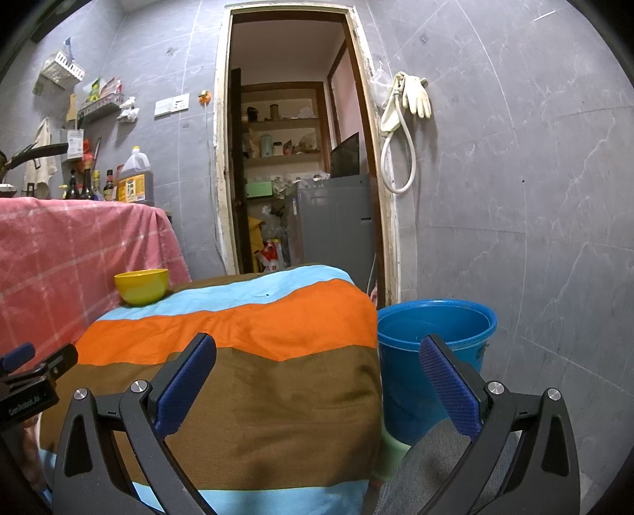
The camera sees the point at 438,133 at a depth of 75.2 cm.
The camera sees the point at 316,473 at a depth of 12.6 cm.
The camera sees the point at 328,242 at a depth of 138.9 cm.
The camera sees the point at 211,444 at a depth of 12.3 cm.
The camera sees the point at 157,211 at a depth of 68.8 cm.
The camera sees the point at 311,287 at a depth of 38.7 cm.
